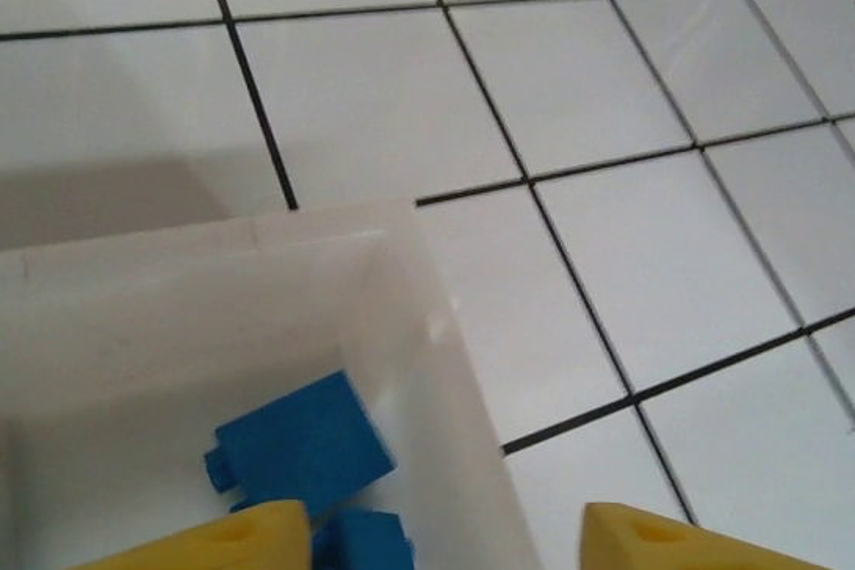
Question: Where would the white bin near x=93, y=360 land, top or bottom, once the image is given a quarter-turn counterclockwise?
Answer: Bottom

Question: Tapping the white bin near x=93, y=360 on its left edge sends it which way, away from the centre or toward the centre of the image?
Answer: Toward the centre

